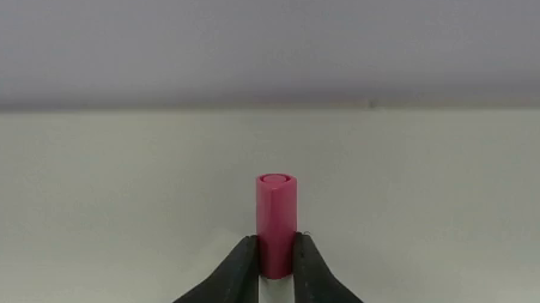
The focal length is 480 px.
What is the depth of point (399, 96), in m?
0.357
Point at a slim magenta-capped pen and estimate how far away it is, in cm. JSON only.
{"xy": [275, 188], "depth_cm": 12.9}
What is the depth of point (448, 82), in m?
0.338
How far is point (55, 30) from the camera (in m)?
0.330
